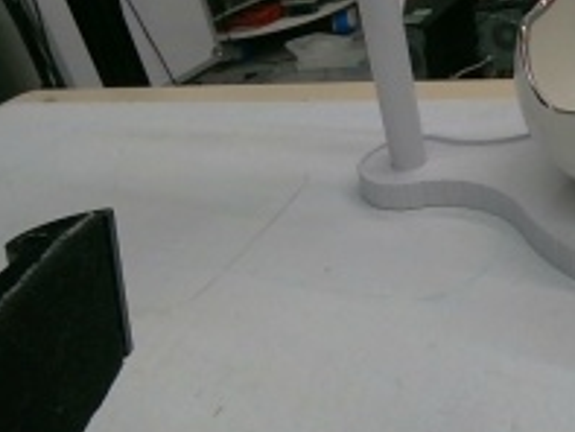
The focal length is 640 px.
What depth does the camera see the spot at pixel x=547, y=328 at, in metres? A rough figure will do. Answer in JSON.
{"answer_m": 0.23}
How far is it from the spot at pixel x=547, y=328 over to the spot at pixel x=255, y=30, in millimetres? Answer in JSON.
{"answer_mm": 2767}
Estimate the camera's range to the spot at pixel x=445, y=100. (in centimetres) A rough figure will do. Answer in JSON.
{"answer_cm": 43}
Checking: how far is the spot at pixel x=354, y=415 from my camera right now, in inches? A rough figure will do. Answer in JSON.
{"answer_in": 9}
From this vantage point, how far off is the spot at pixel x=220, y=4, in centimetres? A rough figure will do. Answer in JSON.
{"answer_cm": 298}
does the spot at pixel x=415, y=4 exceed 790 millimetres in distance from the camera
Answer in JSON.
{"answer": true}
